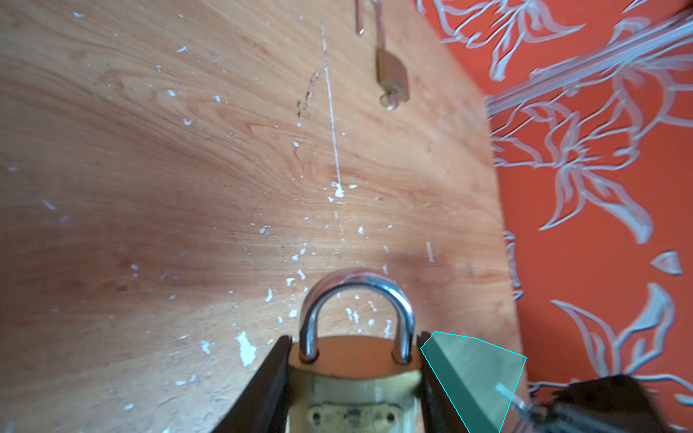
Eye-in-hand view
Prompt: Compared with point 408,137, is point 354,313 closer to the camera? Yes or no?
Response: Yes

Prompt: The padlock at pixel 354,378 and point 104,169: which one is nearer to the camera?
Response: padlock at pixel 354,378

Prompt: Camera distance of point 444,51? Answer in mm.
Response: 515

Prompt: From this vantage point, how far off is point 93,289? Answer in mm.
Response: 116

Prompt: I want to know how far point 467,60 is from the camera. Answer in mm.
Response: 590

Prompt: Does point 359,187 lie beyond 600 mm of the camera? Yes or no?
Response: No

